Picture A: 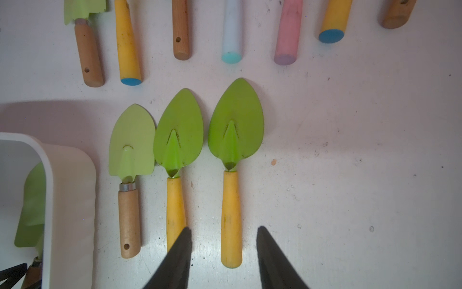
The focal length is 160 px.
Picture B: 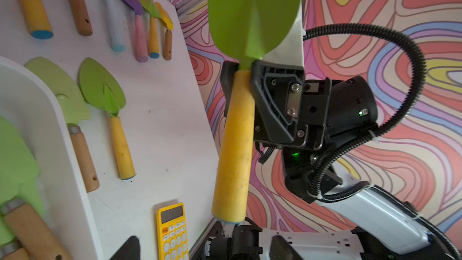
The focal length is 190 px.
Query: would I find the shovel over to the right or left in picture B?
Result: Left
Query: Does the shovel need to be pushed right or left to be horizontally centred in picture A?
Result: Right
